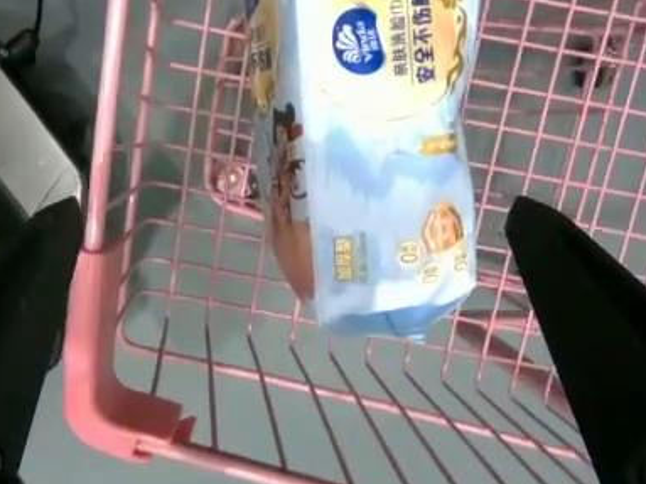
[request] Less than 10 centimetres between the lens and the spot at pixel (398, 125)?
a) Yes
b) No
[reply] b)
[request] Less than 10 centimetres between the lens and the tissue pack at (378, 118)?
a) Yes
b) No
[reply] b)
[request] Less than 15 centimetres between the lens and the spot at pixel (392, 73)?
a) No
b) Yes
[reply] a)
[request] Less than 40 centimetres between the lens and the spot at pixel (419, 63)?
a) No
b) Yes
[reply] b)
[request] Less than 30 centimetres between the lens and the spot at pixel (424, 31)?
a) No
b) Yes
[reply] b)
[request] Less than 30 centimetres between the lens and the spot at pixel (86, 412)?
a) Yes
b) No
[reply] a)
